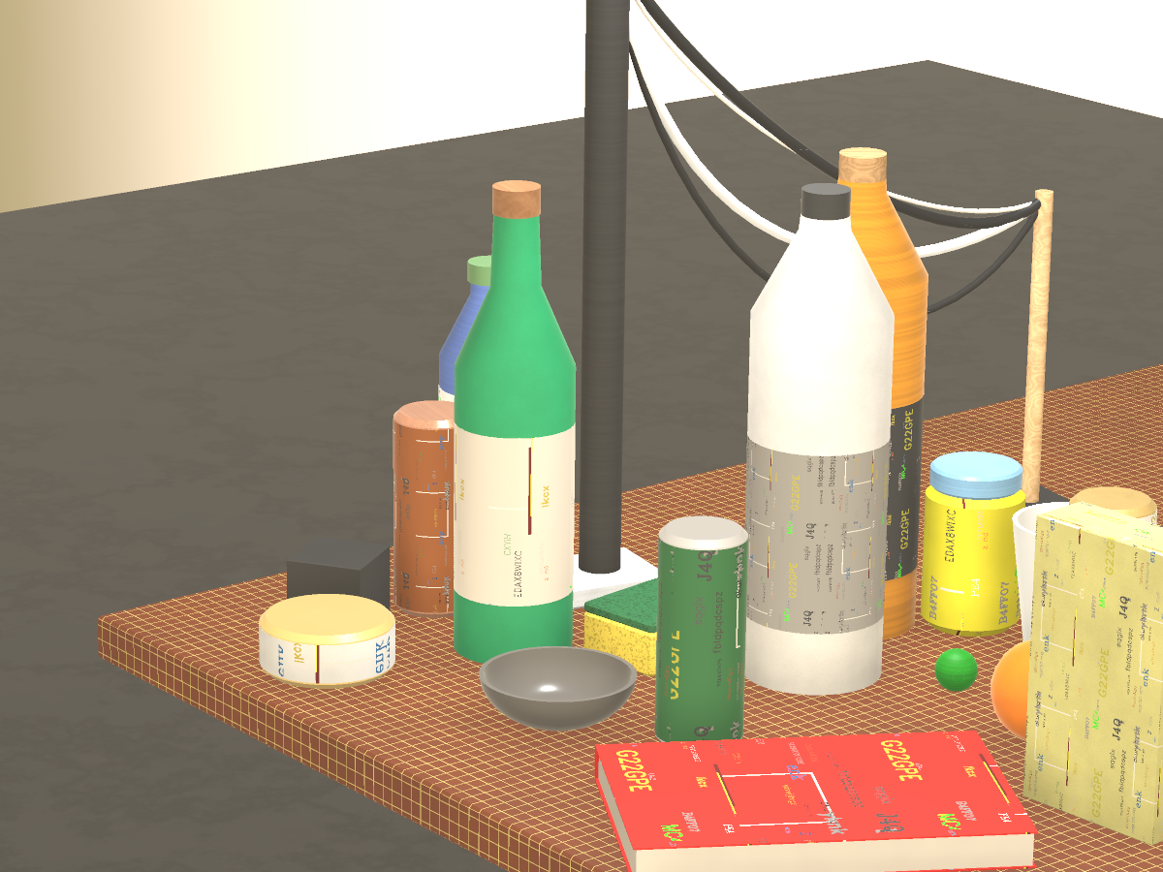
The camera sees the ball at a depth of two hundred fifty centimetres.
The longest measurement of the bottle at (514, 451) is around thirty centimetres.
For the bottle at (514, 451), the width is seven centimetres.
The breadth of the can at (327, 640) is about eight centimetres.
